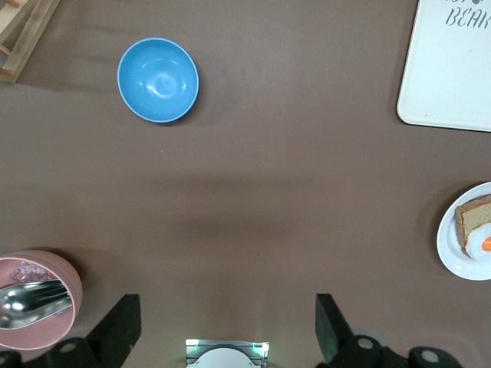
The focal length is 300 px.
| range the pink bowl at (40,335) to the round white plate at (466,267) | 90 centimeters. |
